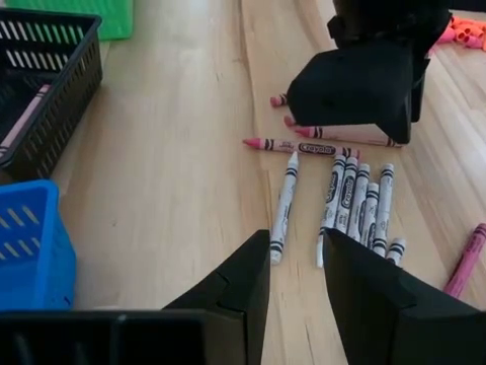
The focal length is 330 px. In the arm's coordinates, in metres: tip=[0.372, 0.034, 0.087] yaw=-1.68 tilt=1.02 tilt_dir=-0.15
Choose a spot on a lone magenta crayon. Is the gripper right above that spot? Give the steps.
Lone magenta crayon: pixel (467, 258)
Spot straight below the gripper: (277, 322)
Offset right in the image ≈ 0.123 m
Offset up in the image ≈ 0.040 m
Image right, in the arm's axes = (cos(yaw), sin(yaw)) = (cos(-1.68), sin(-1.68)) = (-0.109, -0.994)
Image up, in the arm's axes = (-sin(yaw), cos(yaw)) = (0.994, -0.109)
Move = offset right × image right + offset up × image up = 0.123 × (-0.109, -0.994) + 0.040 × (0.994, -0.109) = (0.026, -0.127) m
New position = tip + move = (0.372, 0.034) + (0.026, -0.127) = (0.398, -0.093) m
Length of the move = √(0.026² + (-0.127)²) = 0.130 m
Lined up (within 0.02 m)? 0.130 ≥ 0.02, so no
